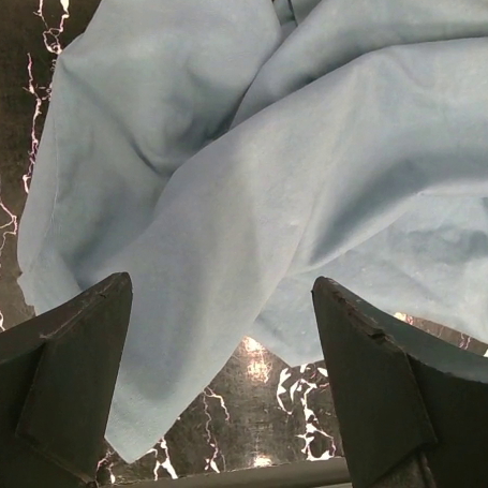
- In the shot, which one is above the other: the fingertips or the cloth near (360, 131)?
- the cloth near (360, 131)
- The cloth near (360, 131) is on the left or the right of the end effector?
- right
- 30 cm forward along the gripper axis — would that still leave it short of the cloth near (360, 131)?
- nope
